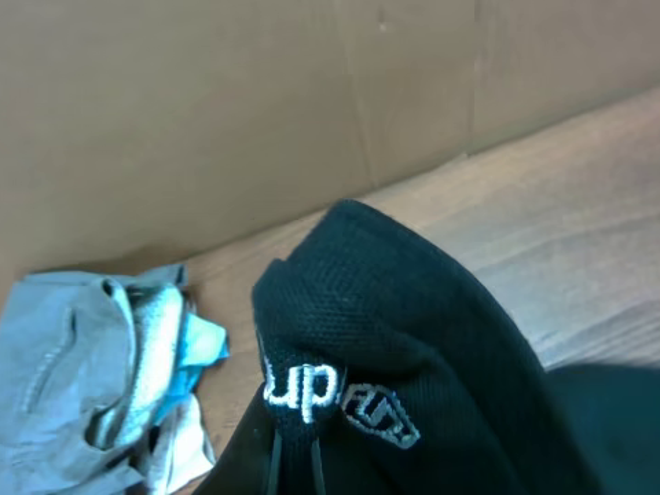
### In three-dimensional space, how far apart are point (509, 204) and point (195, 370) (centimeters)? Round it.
45

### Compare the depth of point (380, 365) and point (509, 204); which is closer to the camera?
point (380, 365)

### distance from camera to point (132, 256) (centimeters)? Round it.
61

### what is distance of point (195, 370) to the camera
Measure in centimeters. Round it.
54

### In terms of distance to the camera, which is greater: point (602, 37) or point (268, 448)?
point (602, 37)

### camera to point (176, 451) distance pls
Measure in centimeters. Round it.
50

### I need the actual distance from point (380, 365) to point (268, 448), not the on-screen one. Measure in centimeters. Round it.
3

